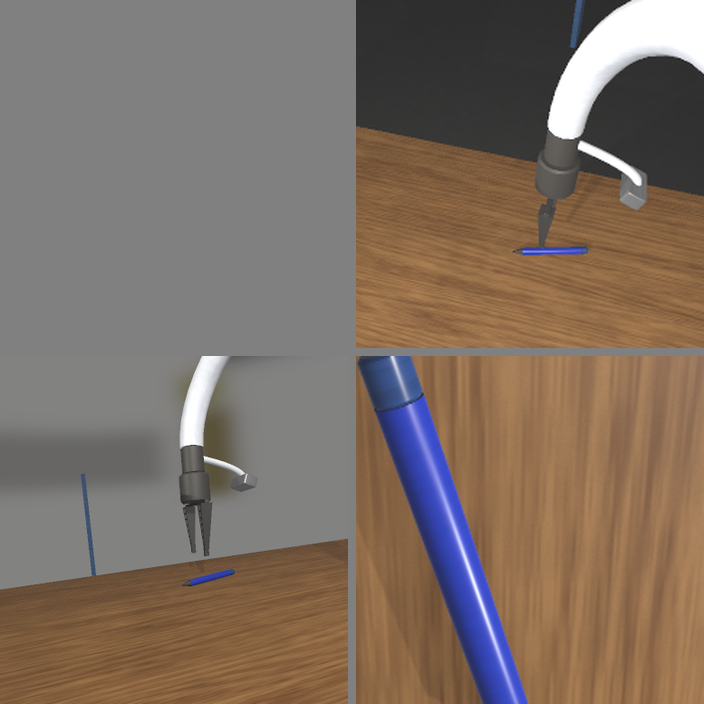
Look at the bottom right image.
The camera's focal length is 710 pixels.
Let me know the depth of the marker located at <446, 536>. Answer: 19.9 cm
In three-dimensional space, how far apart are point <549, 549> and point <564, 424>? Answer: 4.0 cm
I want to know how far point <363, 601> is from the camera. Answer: 21.9 cm
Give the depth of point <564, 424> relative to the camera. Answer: 20.5 cm
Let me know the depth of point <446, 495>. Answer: 19.5 cm
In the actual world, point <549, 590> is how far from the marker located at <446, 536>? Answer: 4.5 cm
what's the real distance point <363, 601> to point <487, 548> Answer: 4.2 cm
